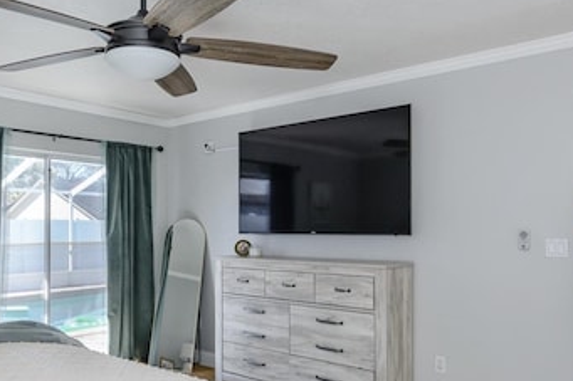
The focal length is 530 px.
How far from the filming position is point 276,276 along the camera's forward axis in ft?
12.8

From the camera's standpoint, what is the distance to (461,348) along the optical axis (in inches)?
140

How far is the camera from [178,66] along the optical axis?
2321 millimetres

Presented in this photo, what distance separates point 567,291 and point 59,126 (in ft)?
12.7

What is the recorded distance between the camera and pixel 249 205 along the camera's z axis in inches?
179

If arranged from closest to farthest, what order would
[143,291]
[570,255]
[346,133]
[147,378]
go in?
[147,378] → [570,255] → [346,133] → [143,291]

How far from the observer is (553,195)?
332 cm

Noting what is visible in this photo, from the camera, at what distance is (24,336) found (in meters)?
2.70

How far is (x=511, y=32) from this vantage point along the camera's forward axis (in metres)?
3.25

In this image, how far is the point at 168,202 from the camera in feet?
17.1

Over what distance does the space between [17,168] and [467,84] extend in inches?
133

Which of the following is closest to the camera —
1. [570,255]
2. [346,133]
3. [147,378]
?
[147,378]

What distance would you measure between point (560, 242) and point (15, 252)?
3796mm

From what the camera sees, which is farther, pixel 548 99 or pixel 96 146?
pixel 96 146

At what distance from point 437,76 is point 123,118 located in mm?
2741

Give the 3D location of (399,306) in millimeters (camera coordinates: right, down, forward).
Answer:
(734, 781, 3578)

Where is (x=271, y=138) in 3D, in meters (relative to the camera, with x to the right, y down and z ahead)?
(-0.14, -0.41, 4.41)

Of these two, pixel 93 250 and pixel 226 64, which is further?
pixel 93 250

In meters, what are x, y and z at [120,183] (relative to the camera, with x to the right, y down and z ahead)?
(-1.52, -0.06, 4.69)

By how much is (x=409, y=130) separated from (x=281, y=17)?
1.29 m

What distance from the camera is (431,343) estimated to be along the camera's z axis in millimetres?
3668

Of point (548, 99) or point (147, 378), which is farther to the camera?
point (548, 99)

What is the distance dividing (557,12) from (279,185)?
7.05ft
